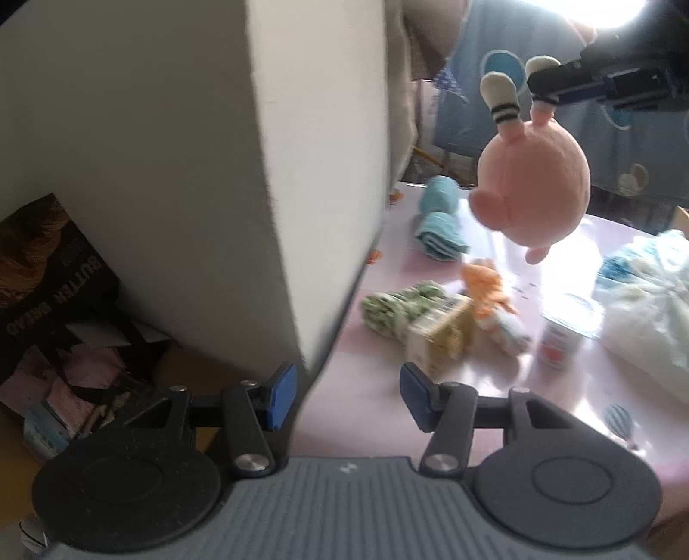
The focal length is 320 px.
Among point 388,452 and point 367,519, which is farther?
point 388,452

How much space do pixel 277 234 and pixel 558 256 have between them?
1.400 ft

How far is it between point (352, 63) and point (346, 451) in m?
0.34

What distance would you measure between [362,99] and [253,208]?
7.86 inches

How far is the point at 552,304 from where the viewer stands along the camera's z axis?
0.859ft

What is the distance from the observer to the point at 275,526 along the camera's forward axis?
4.3 centimetres

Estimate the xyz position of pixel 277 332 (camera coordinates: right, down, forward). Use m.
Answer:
(-0.065, 0.037, 0.291)

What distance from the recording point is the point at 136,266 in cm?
32.9

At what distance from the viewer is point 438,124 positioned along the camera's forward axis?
51.39 inches

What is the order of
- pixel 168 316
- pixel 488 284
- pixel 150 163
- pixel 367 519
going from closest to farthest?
pixel 367 519, pixel 150 163, pixel 488 284, pixel 168 316

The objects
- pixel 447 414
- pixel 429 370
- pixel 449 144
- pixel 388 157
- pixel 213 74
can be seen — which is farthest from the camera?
pixel 449 144

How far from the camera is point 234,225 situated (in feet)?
0.72

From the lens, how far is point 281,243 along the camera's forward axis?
0.722 feet

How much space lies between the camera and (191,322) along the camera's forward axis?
351mm

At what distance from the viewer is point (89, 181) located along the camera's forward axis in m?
0.26

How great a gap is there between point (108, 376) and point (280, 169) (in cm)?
37.8

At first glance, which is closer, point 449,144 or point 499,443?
point 499,443

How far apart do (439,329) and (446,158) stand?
1.46m

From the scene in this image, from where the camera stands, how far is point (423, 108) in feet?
4.43

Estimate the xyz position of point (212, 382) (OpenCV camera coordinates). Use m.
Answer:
(-0.162, 0.107, 0.349)

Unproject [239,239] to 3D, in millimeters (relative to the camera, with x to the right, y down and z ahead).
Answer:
(-81, -40, 228)

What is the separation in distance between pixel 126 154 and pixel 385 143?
35.0cm
